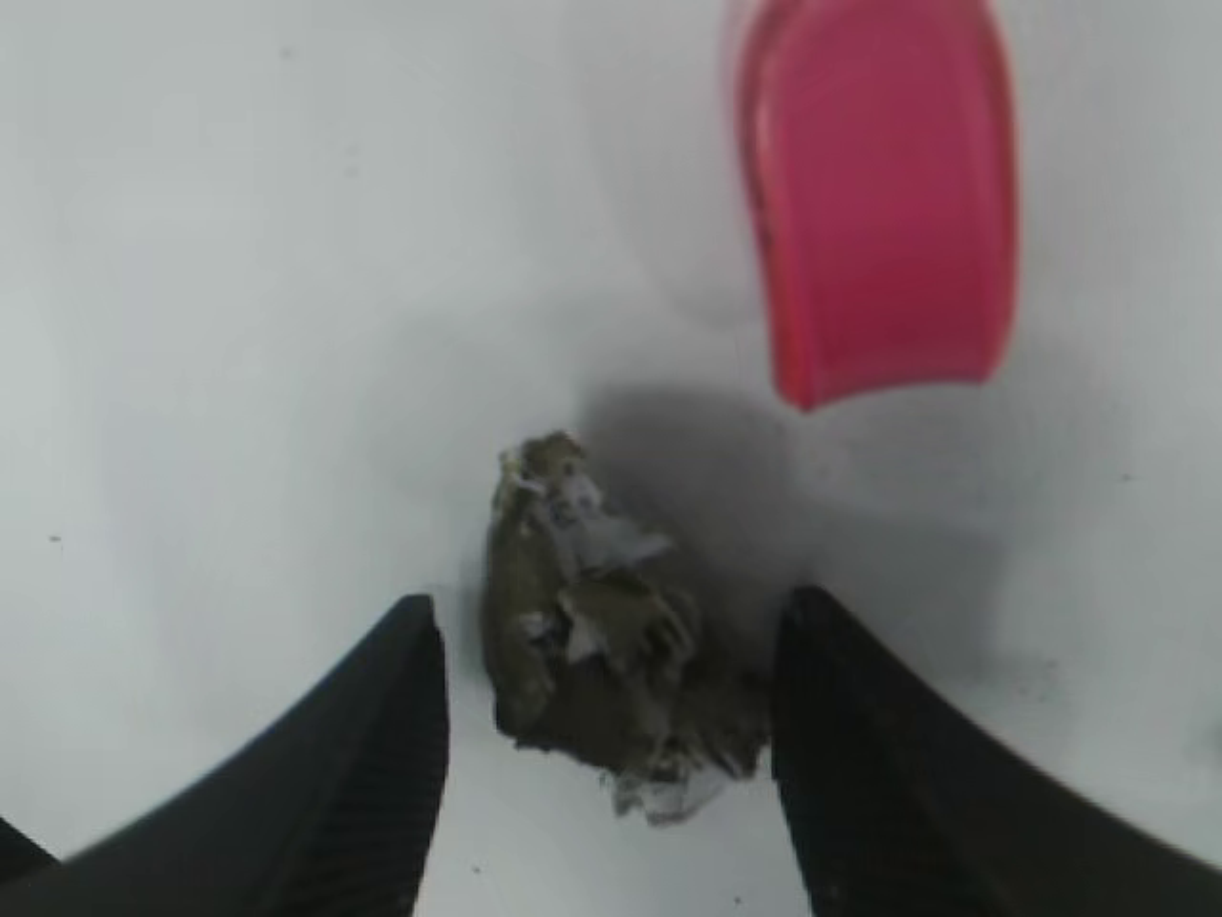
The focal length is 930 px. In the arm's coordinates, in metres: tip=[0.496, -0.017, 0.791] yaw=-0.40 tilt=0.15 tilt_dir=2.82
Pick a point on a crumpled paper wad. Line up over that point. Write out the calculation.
Crumpled paper wad: pixel (602, 652)
Going straight down, the gripper lands at: (605, 618)
Error right in the image ≈ 0.001 m
Error up in the image ≈ 0.008 m (measured in the arm's xy plane; from this camera angle, the point appears below the landing spot)
Image right, in the arm's axes = (cos(yaw), sin(yaw)) = (cos(-0.40), sin(-0.40)) = (0.921, -0.389)
Image up, in the arm's axes = (-sin(yaw), cos(yaw)) = (0.389, 0.921)
Move = error right * image right + error up * image up = 0.001 * (0.921, -0.389) + 0.008 * (0.389, 0.921) = (0.004, 0.007) m
Goal = tip + move = (0.496, -0.017) + (0.004, 0.007) = (0.500, -0.010) m
Distance to move = sqrt(0.004^2 + 0.007^2) = 0.008 m
Lined up already (within 0.02 m)? 0.008 < 0.02, so yes
